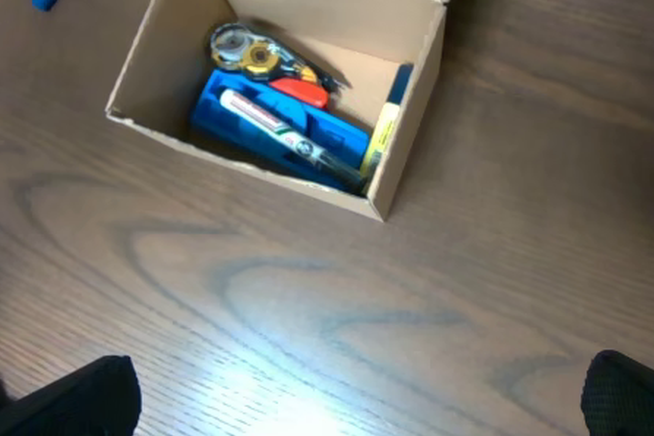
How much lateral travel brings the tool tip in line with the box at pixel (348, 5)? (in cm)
0.7 centimetres left.

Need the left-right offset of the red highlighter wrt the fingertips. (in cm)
4.1 centimetres left.

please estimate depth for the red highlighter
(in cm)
37.7 centimetres.

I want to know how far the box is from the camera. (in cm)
33.9 centimetres.

